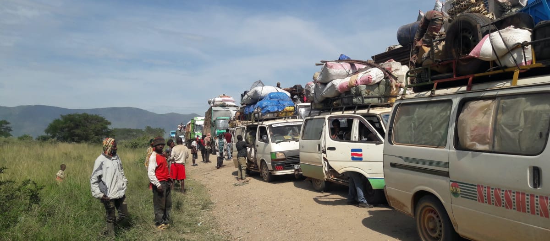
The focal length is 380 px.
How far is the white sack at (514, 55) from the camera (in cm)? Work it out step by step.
Opposite edges: (495, 61), (532, 53)
Actual size ≈ 36.6 cm
Size in the image = √((532 − 495)² + (61 − 53)²) = 38 px
Distance = focal length × actual size / size in the image = 380 × 36.6 / 38 = 366.0 cm
